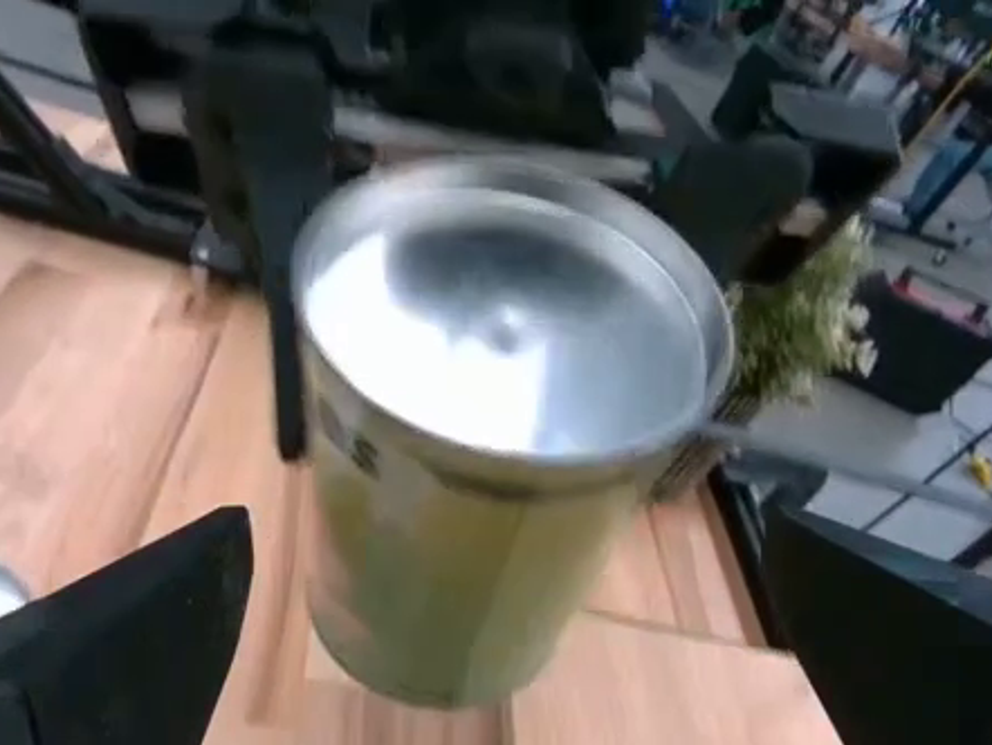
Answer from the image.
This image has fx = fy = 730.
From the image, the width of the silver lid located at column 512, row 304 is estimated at 2.8 inches.
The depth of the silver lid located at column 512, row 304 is 4.7 inches.
